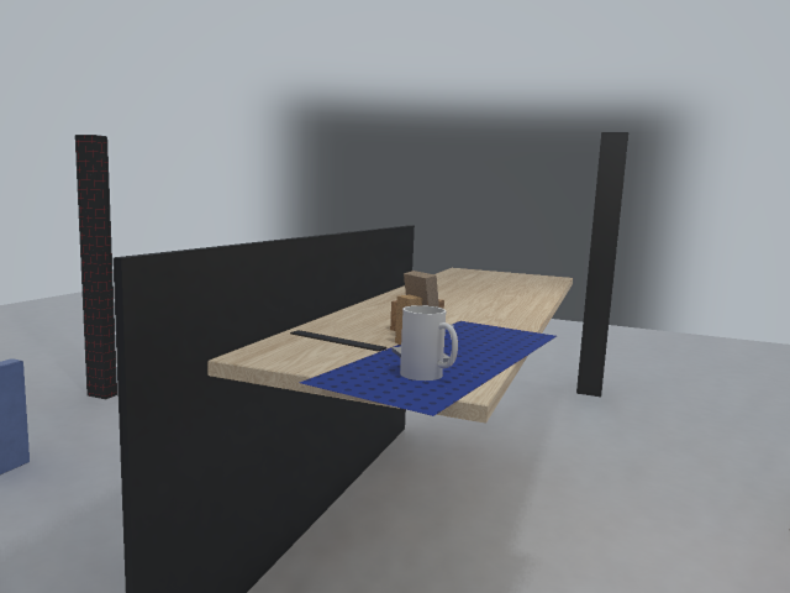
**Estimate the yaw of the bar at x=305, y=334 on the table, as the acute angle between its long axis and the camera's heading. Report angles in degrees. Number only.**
60

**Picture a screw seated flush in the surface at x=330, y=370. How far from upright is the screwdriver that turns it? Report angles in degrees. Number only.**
1

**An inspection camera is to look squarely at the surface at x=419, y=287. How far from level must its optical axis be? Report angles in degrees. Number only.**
10

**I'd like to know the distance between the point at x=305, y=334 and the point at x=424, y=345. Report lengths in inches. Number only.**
14.6

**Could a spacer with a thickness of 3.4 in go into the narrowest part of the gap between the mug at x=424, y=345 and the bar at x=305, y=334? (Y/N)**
Y

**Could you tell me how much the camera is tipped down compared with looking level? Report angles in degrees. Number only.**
10

